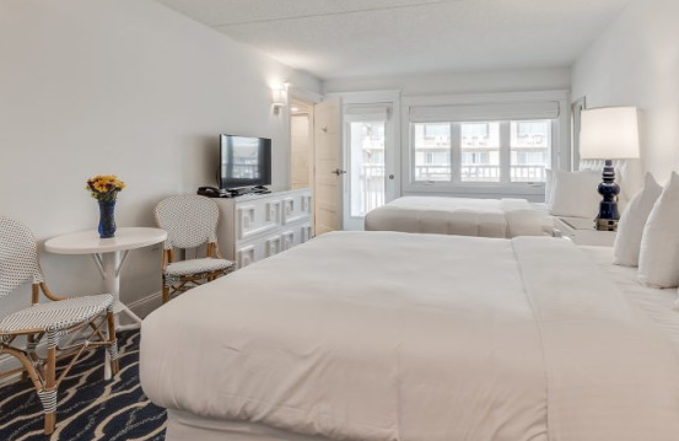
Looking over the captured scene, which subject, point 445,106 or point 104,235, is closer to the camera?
point 104,235

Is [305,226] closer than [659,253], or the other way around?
[659,253]

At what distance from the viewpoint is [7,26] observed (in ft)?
8.24

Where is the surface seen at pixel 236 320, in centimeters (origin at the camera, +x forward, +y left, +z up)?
(140, 32, -32)

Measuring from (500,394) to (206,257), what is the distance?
307 cm

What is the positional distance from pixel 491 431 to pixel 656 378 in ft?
1.34

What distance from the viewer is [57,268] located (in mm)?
2827

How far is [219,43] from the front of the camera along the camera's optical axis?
423cm

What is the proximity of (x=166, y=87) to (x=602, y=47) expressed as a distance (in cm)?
410

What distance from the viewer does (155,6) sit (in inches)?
136

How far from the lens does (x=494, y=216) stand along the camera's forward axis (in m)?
3.62

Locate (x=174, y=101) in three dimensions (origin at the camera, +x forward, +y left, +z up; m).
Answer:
(3.70, 1.40, 1.04)

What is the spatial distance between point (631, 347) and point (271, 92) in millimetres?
4805

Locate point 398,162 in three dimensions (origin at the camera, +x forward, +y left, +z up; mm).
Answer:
(6311, -924, 895)

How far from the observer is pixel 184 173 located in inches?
152

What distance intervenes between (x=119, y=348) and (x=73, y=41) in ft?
6.68

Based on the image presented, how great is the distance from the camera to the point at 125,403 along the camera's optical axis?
225cm

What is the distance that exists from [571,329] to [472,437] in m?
0.39

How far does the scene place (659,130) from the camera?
2547 mm

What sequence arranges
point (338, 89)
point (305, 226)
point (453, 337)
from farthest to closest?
point (338, 89) → point (305, 226) → point (453, 337)

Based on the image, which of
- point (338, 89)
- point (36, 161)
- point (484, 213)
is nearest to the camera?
point (36, 161)

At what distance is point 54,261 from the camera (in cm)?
281

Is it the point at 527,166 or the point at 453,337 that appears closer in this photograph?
the point at 453,337
